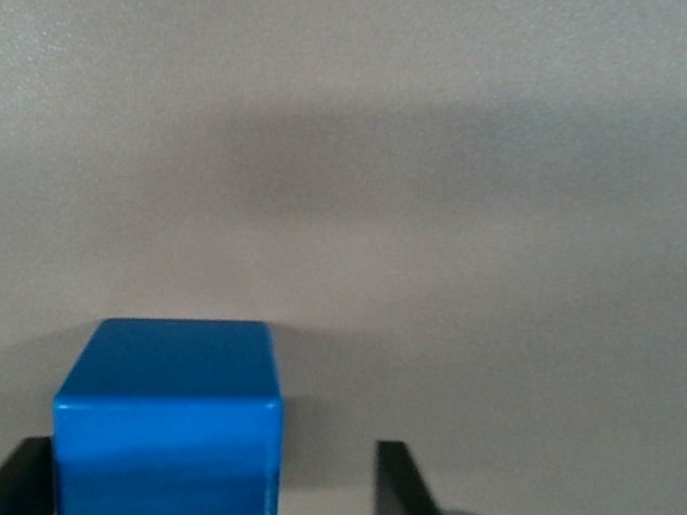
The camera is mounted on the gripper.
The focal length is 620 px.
Query: whats the distance gripper tips -> the blue block at 166,477
Result: 1.3 inches
